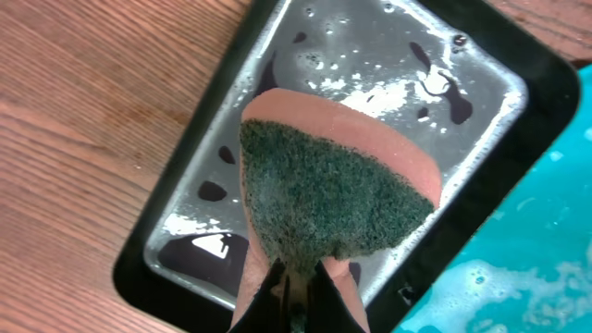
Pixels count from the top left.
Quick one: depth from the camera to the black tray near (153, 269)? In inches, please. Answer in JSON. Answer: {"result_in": 8.9}
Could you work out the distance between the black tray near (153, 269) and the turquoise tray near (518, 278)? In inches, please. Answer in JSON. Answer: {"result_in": 11.4}
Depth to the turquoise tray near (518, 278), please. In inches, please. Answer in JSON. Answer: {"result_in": 9.5}
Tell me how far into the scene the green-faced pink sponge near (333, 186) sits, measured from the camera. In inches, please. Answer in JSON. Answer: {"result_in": 3.8}
